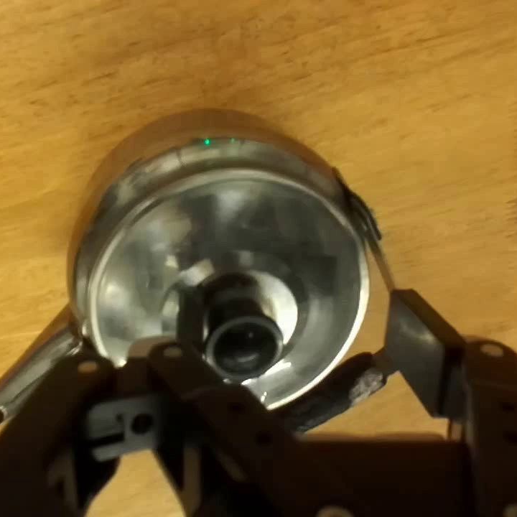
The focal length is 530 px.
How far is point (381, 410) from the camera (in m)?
0.311
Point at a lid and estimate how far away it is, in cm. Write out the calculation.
Pixel: (230, 264)
Opposite edges: (106, 242), (363, 316)
Size in the image = sqrt((363 - 106)^2 + (316 - 242)^2) = 267 px
Actual size ≈ 8.9 cm
Depth = focal length * actual size / size in the image = 530 * 8.9 / 267 = 17.7 cm
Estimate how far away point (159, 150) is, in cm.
16.8
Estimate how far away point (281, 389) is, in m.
0.182
